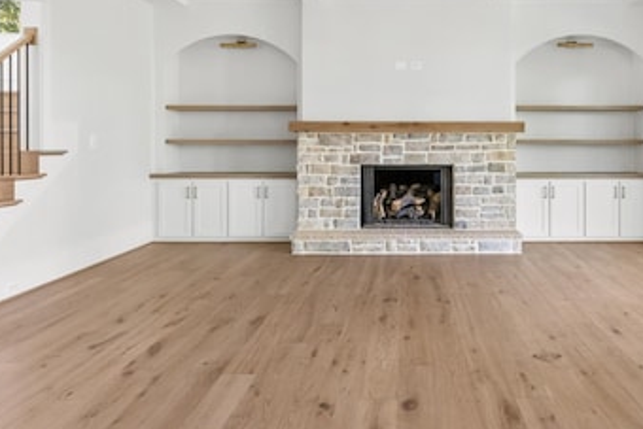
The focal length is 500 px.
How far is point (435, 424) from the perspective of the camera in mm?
2127

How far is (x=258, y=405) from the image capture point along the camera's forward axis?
95.0 inches

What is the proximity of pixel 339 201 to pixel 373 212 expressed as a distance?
0.44m

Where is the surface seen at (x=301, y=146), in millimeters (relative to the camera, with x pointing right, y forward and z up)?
(-181, 5618, 787)

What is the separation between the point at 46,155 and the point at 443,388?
384 centimetres

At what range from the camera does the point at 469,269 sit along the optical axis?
4576 mm

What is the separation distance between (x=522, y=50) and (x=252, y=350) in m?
4.51

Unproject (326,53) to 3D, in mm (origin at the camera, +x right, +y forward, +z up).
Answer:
(76, 5484, 1833)

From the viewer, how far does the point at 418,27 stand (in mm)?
5261

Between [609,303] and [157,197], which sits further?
[157,197]

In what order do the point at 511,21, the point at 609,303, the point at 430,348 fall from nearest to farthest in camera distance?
1. the point at 430,348
2. the point at 609,303
3. the point at 511,21

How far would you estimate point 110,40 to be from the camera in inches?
210

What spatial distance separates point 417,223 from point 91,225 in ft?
10.6

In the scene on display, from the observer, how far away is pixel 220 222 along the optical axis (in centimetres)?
610

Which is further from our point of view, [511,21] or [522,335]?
[511,21]

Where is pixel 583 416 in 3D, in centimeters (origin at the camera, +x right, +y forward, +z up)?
(112, 207, -85)

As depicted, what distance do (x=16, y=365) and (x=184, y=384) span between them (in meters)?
1.00

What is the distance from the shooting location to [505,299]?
3648mm

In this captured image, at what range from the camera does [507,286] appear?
3.97 meters

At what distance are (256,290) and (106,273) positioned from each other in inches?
62.3

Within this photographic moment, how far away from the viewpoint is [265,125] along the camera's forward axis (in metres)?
6.41

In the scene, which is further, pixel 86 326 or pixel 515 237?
pixel 515 237

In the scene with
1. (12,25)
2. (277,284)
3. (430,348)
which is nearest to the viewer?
(430,348)
